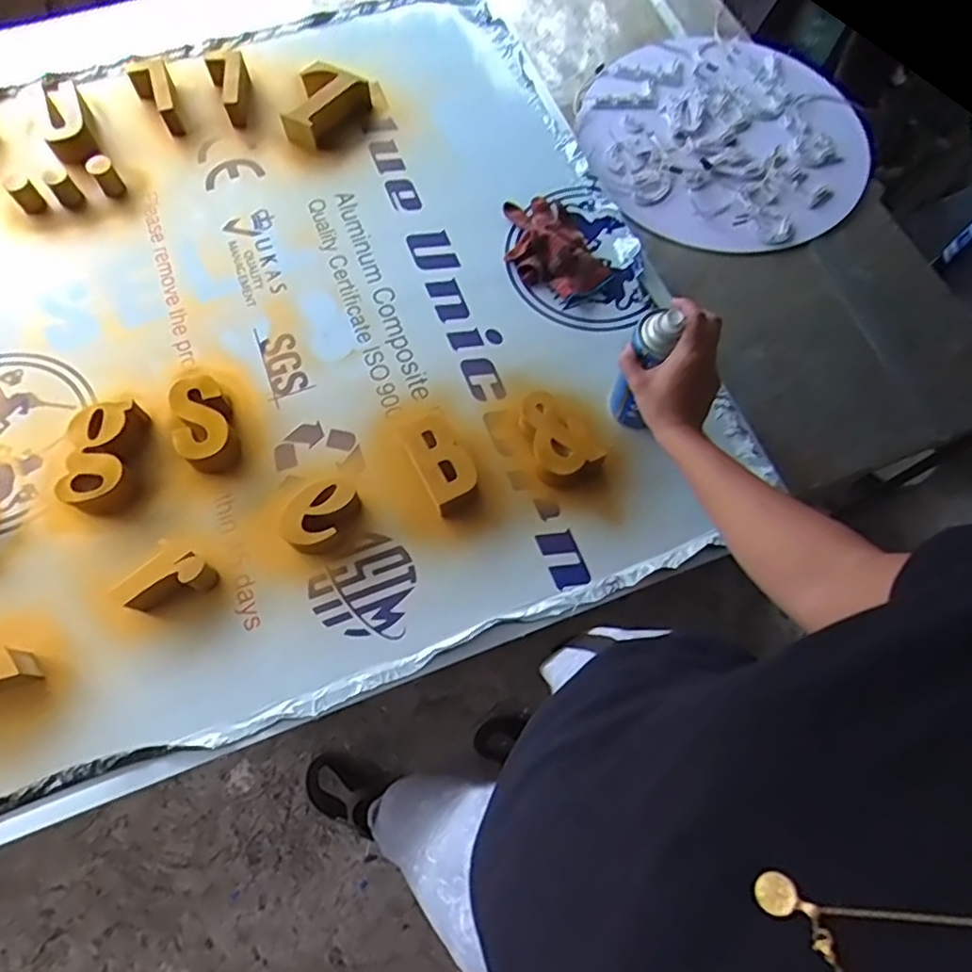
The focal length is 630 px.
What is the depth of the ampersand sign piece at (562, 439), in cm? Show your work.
Edges: (533, 391), (578, 481)
Actual span ≈ 12.0 cm
Span in the image = sqrt((578 - 533)^2 + (481 - 391)^2) = 101 px
Depth = focal length * actual span / span in the image = 630 * 12.0 / 101 = 74.9 cm
